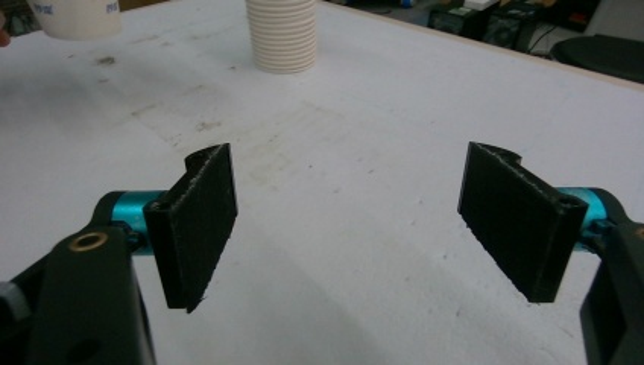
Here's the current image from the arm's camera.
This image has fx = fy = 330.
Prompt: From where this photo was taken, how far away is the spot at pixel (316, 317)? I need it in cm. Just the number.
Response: 16.2

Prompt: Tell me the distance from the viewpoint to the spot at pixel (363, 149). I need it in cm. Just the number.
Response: 25.8

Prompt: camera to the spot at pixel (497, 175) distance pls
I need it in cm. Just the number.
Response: 9.4

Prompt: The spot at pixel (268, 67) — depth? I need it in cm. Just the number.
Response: 35.9

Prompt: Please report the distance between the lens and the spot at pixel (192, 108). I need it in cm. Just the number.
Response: 30.7

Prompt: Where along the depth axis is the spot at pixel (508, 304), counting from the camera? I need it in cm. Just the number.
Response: 16.6

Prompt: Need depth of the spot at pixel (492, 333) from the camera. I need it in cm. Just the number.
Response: 15.5

